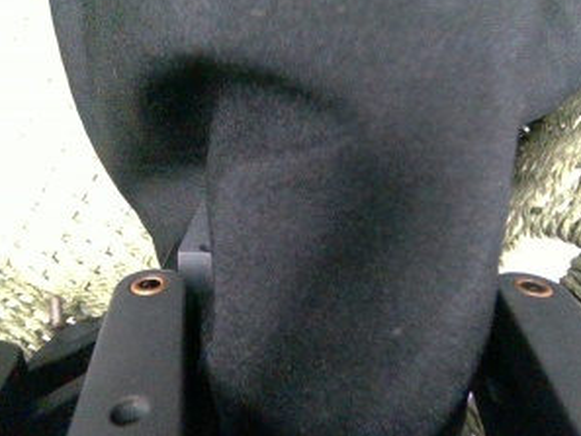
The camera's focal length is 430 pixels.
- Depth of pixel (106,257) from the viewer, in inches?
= 9.4
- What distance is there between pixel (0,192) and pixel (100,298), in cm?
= 8.1
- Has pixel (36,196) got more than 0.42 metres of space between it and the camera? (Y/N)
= N
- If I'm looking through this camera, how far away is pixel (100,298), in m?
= 0.243
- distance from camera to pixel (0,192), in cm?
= 23.7
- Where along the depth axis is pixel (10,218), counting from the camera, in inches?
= 9.4
